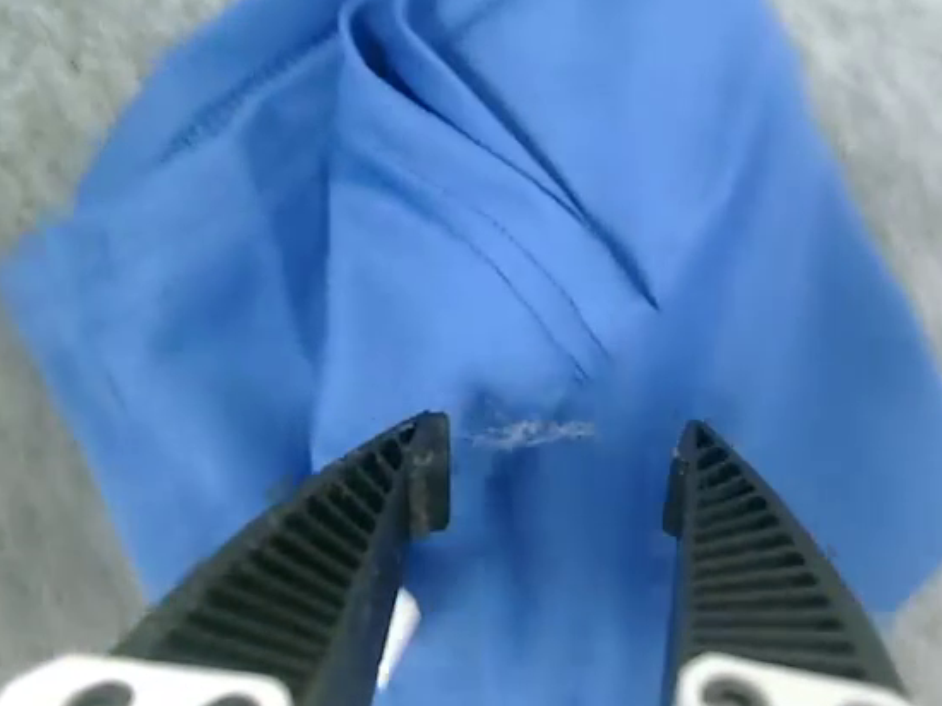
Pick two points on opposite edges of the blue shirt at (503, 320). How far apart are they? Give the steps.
Actual span ~ 16.9 cm
Endpoints: (105, 501), (836, 169)
Span in the image = sqrt((836 - 105)**2 + (501 - 169)**2) = 803 px
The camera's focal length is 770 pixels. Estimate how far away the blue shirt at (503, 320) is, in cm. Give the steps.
Depth = focal length * actual span / span in the image = 770 * 16.9 / 803 = 16.2 cm
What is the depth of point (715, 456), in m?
0.124
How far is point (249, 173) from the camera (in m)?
0.148
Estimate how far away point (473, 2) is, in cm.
15.9
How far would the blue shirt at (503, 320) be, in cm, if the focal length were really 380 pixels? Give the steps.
Depth = focal length * actual span / span in the image = 380 * 16.9 / 803 = 8.0 cm
